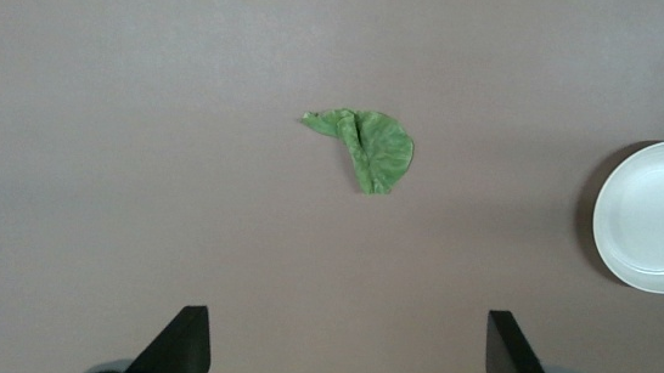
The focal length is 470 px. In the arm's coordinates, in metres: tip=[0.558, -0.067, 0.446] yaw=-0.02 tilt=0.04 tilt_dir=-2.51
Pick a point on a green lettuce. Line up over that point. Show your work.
Green lettuce: pixel (372, 150)
Where the gripper would land: (381, 165)
Error right in the picture ~ -0.010 m
Error up in the picture ~ 0.021 m
Picture right, in the arm's axes = (cos(yaw), sin(yaw)) = (cos(-0.02), sin(-0.02)) = (1.000, -0.020)
Picture up, in the arm's axes = (-sin(yaw), cos(yaw)) = (0.020, 1.000)
Move = error right * picture right + error up * picture up = -0.010 * (1.000, -0.020) + 0.021 * (0.020, 1.000) = (-0.010, 0.021) m
Goal = tip + move = (0.558, -0.067) + (-0.010, 0.021) = (0.548, -0.046) m
Distance to move = sqrt((-0.010)**2 + 0.021**2) = 0.023 m
Lined up to begin with (within 0.02 m)? 0.023 >= 0.02, so no
